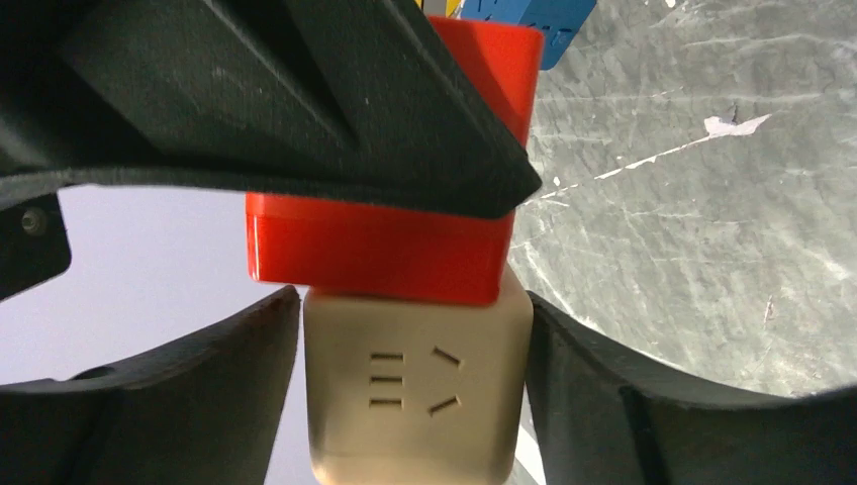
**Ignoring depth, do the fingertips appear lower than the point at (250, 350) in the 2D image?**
No.

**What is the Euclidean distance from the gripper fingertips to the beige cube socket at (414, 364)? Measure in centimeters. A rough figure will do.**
Distance is 5 cm.

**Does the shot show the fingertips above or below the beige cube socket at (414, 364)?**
The fingertips appear above the beige cube socket at (414, 364) in the shot.

